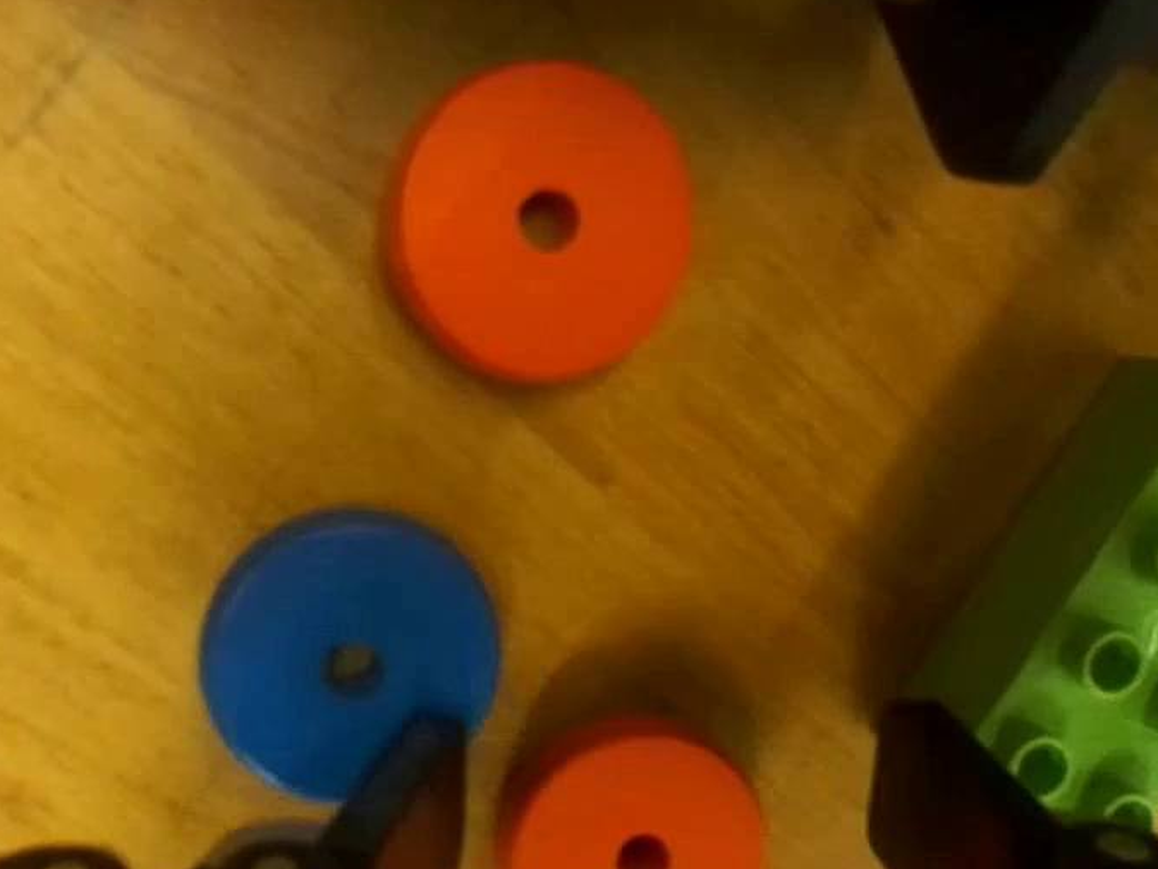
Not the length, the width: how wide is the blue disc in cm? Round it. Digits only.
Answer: 4
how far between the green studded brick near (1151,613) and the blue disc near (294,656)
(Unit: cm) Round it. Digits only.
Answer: 10
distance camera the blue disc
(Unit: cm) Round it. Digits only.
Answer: 15
